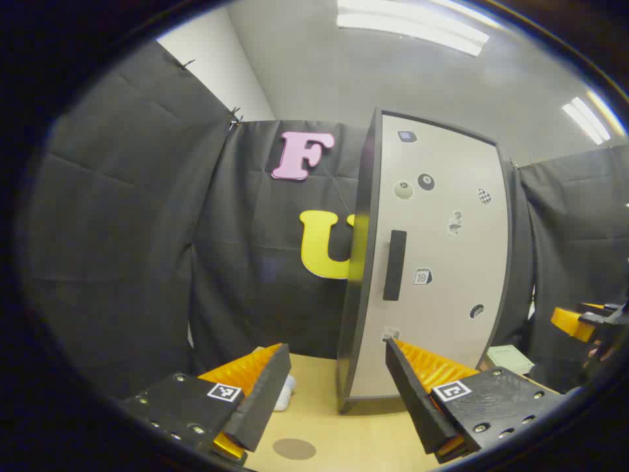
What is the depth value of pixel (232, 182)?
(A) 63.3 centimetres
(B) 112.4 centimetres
(B) 112.4 centimetres
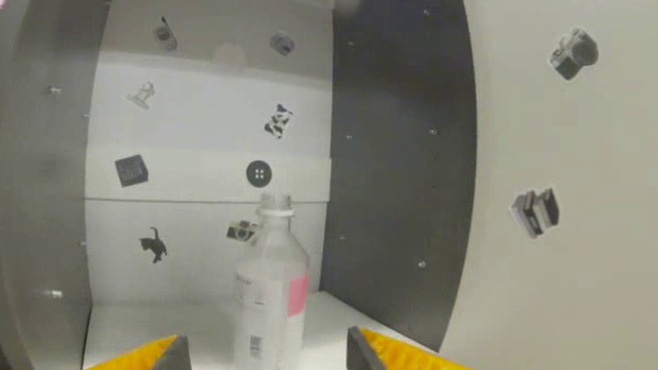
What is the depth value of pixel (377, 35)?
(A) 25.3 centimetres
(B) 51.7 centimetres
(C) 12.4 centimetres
(B) 51.7 centimetres
